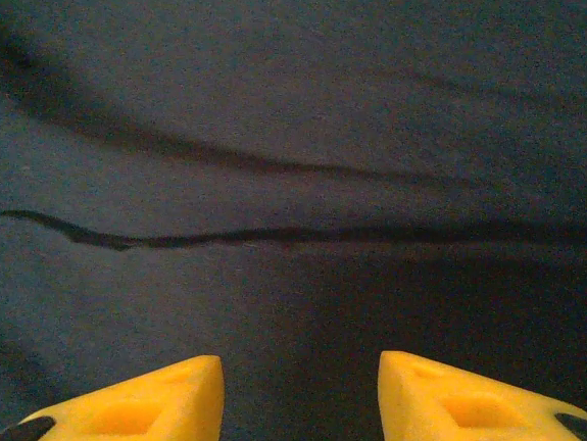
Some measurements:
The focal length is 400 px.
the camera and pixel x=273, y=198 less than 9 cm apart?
No

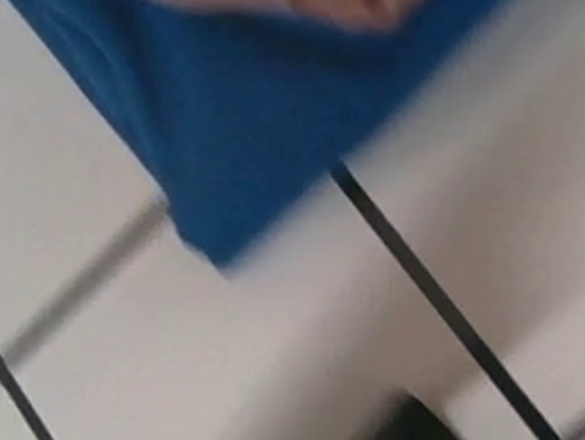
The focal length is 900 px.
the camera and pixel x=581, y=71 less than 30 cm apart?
Yes

